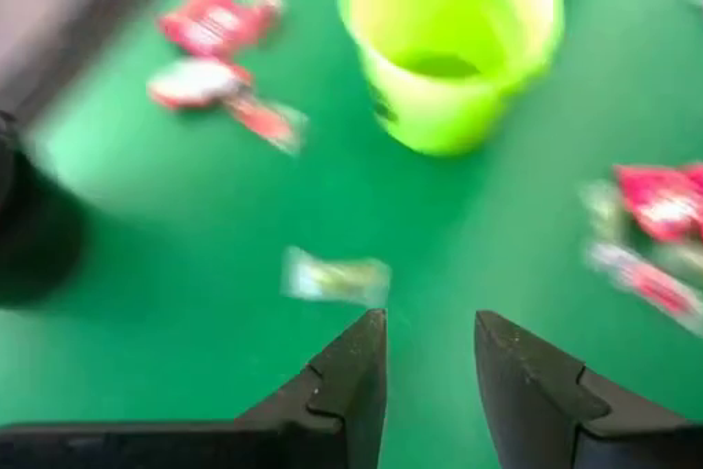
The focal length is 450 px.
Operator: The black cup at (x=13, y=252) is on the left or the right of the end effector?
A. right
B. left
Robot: B
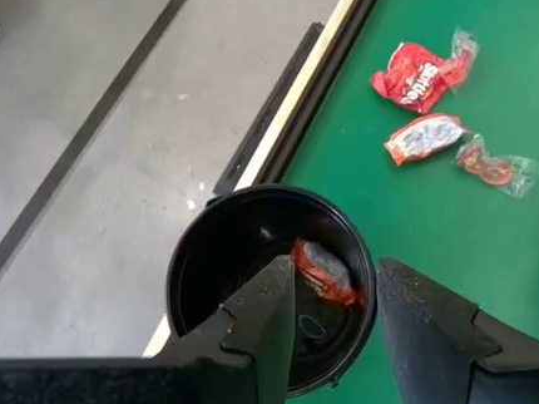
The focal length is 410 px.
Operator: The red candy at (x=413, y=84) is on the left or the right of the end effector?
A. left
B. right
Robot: B
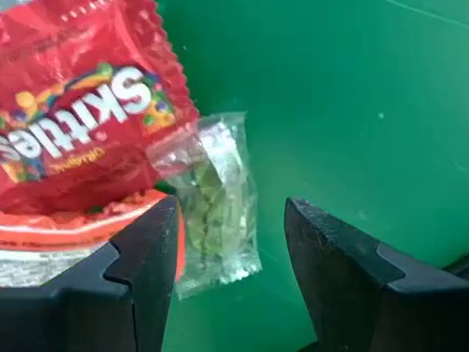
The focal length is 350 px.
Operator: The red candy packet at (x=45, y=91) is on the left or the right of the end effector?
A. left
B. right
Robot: A
